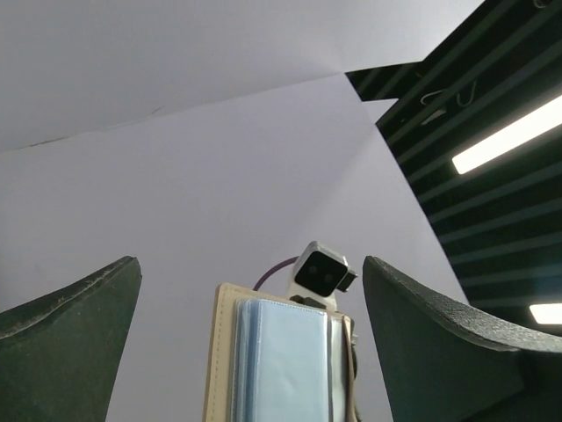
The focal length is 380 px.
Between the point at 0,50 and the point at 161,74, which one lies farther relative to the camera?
the point at 161,74

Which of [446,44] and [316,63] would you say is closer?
[316,63]

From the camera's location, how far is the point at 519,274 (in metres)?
2.156

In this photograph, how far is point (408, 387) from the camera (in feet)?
0.333

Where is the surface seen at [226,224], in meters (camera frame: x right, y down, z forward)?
(-0.124, 0.030, 0.849)

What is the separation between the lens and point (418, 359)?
0.313 ft

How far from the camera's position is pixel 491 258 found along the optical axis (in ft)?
7.476

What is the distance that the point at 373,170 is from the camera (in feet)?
3.201

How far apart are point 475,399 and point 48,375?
89 mm

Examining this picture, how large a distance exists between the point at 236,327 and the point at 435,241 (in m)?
0.848

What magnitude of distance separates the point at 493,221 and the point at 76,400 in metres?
2.432

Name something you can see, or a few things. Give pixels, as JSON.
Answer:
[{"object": "credit cards", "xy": [283, 366]}]

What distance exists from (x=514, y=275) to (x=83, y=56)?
2.360 meters

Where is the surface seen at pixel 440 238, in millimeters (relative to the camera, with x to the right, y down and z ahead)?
(1065, 185, 2576)

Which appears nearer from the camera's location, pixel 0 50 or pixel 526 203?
pixel 0 50

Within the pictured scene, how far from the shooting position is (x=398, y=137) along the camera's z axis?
2613 mm

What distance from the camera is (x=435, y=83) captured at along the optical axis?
2232 millimetres

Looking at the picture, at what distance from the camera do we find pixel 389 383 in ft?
0.385
